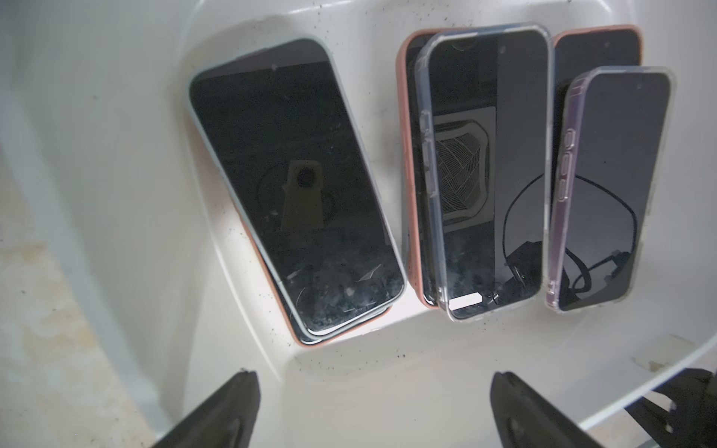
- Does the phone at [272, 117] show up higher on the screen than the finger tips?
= yes
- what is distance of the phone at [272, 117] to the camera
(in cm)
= 12.2
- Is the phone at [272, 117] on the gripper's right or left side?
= left
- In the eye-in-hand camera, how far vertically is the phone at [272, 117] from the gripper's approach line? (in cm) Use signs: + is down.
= -8.0
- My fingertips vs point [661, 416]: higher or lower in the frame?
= higher
